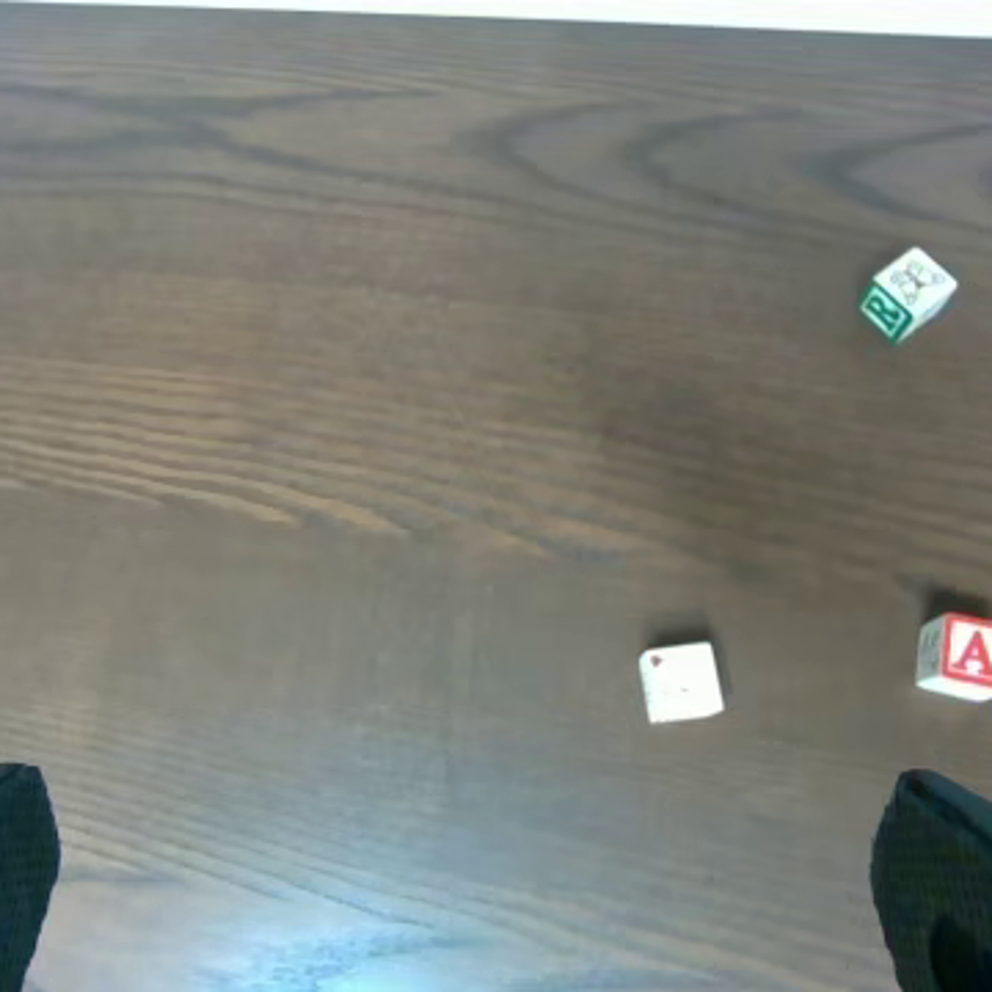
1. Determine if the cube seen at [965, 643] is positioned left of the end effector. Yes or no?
no
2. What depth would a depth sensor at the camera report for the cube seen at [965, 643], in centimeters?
39.1 centimetres
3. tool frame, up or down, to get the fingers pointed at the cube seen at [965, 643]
down
